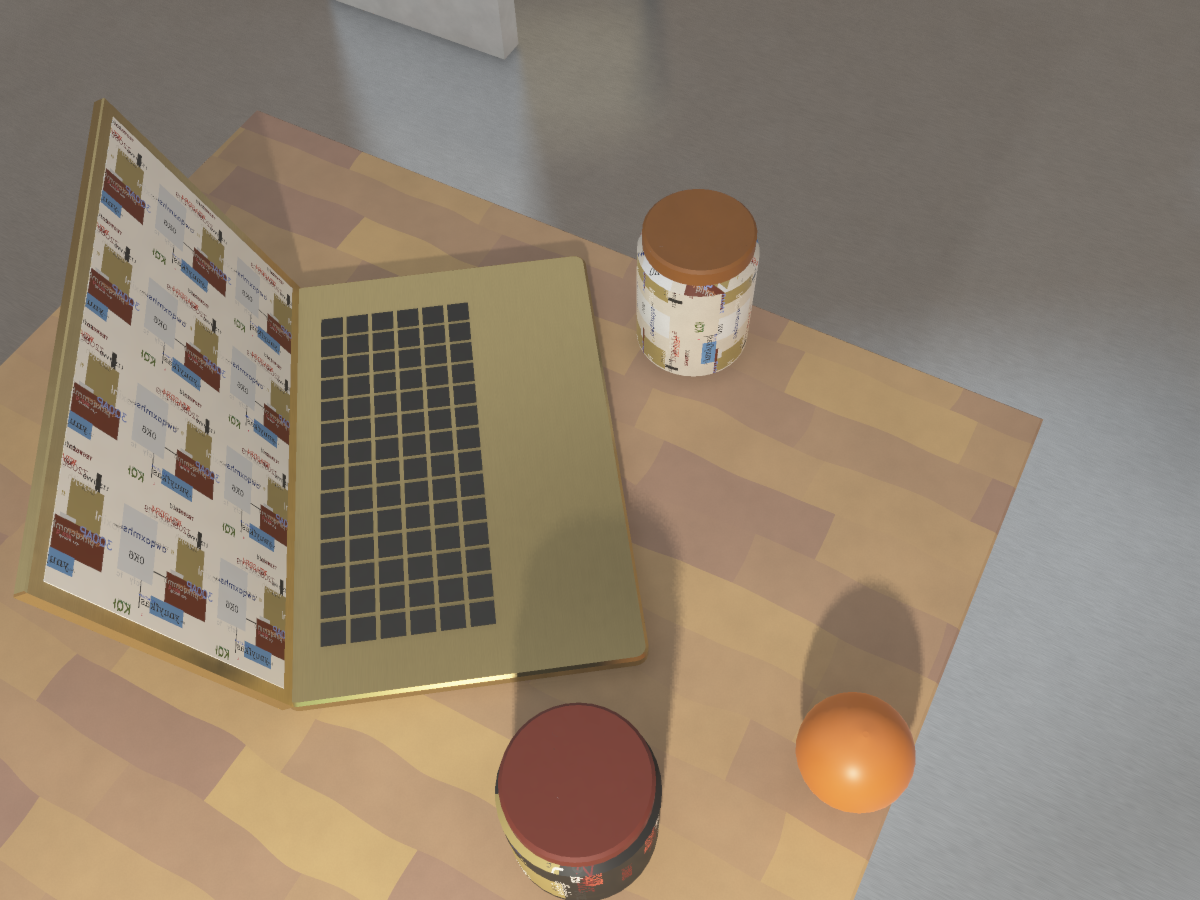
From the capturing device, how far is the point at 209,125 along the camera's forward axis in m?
1.955

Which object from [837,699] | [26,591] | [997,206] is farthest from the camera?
[997,206]

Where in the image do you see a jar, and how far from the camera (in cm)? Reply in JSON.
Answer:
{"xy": [579, 801], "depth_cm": 54.3}

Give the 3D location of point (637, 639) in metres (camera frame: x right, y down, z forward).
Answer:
(0.024, 0.119, 0.682)

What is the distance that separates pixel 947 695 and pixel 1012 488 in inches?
27.93

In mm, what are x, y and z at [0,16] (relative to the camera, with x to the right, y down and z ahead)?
(-1176, -850, 2131)

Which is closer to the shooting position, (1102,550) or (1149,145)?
(1102,550)

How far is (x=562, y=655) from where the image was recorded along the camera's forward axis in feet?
2.222

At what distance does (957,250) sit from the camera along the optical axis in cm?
175.9

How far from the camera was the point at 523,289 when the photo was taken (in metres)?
0.832

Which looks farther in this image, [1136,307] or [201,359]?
[1136,307]

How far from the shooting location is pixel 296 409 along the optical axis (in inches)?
30.64

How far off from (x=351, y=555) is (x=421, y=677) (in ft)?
0.325

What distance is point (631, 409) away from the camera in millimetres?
786

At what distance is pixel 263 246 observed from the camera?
2.878 feet

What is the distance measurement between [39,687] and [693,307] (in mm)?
485

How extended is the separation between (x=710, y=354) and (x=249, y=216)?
1.334 ft

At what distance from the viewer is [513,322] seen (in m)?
0.815
